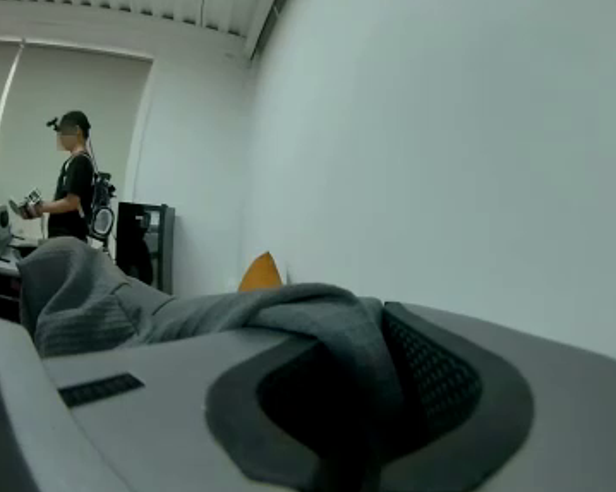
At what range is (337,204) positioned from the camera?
66.2cm

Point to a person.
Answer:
(72, 175)

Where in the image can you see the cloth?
[294, 328]

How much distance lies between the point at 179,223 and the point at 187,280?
505 mm

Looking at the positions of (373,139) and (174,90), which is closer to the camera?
(373,139)

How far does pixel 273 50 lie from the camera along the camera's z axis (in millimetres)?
1658

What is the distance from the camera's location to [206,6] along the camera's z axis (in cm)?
178.0

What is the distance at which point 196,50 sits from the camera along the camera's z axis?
220.6 centimetres

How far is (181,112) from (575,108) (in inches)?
111.15

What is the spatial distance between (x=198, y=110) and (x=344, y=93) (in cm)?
219.7

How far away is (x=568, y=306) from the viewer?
0.594ft

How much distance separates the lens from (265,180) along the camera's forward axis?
1.459m

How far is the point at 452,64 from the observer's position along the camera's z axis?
300 mm

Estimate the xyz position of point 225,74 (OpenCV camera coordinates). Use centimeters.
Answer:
(-94.0, -168.2, 232.4)

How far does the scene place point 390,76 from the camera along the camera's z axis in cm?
44.7

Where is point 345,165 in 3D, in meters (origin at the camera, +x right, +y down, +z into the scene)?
(0.091, -0.203, 0.631)

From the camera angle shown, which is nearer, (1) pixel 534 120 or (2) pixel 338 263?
(1) pixel 534 120

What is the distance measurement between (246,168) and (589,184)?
227.4 centimetres

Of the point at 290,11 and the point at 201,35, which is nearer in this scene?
the point at 290,11
